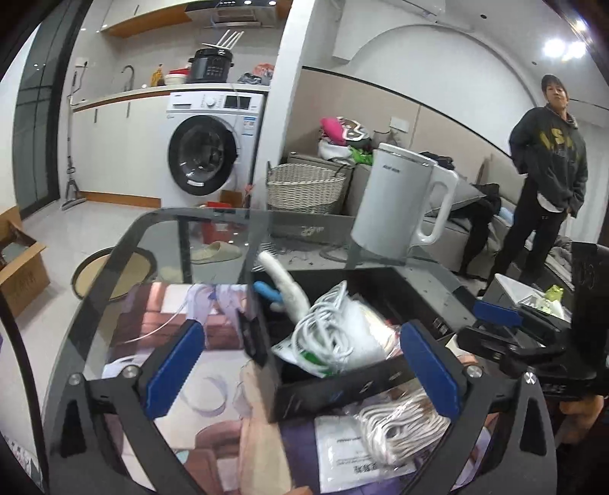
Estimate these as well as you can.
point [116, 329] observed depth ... 0.187 meters
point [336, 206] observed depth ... 1.408 meters
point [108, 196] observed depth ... 1.380 meters
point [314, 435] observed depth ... 0.152 meters
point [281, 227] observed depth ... 0.511 meters
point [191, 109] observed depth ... 1.071 meters
